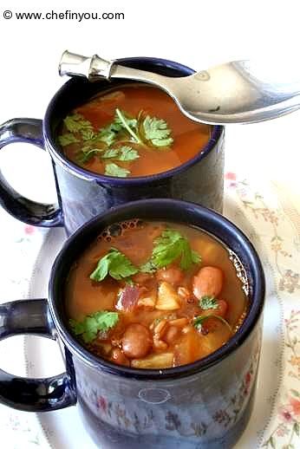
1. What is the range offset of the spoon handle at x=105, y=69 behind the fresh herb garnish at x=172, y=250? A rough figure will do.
3 in
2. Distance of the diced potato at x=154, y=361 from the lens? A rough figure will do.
19 in
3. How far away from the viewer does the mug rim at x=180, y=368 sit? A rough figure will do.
18 in
